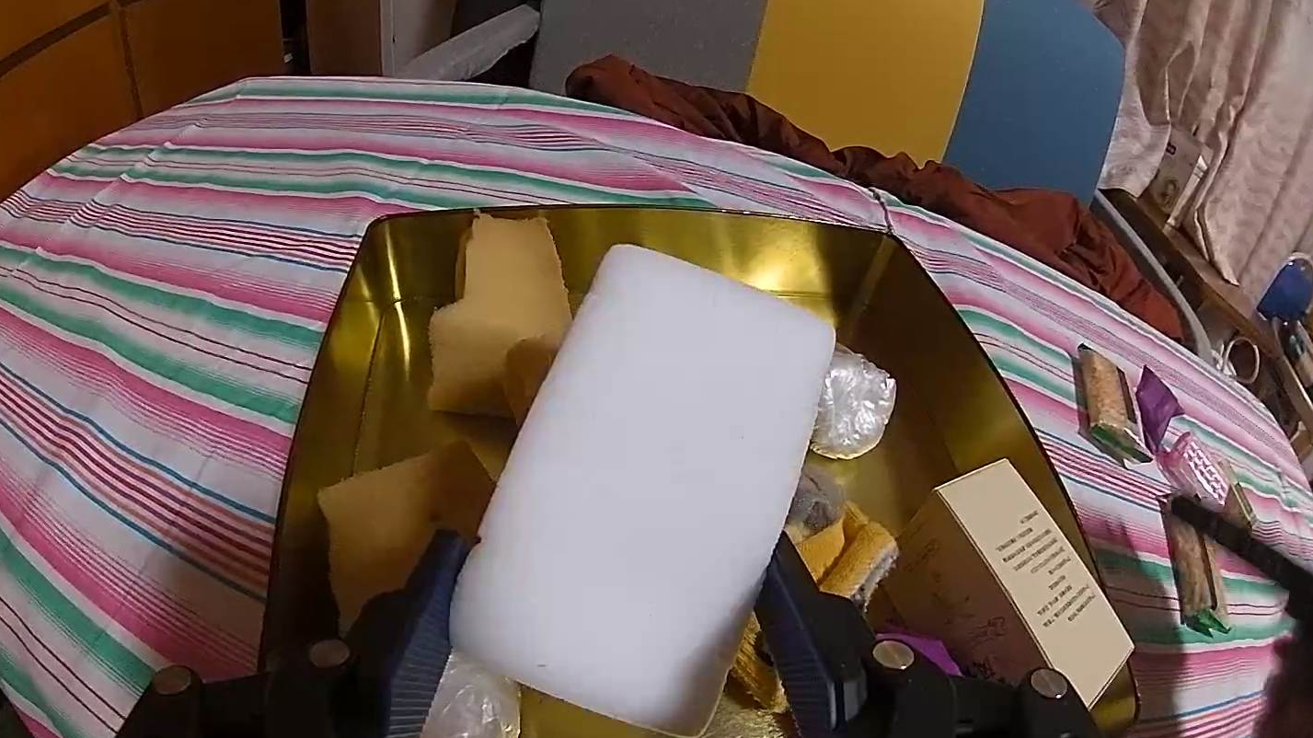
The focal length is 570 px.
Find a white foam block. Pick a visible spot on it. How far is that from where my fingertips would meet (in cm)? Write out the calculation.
Where the fingertips would meet: pixel (606, 538), depth ≈ 13.1 cm
White foam block: pixel (635, 518), depth ≈ 10.5 cm
Ahead = object depth - fingertip depth = 10.5 - 13.1 = -2.6 cm
Right of the fingertips ≈ 0.5 cm
Down from the fingertips ≈ -1.1 cm
Total distance = √(ahead² + right² + down²) = √((-2.6)² + 0.5² + (-1.1)²) = 2.9 cm
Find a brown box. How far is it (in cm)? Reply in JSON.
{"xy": [987, 576], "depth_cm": 14.4}
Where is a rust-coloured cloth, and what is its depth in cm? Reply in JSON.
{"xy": [1043, 223], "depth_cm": 52.9}
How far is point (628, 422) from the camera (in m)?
0.11
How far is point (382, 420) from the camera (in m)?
0.23
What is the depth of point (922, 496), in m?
0.23
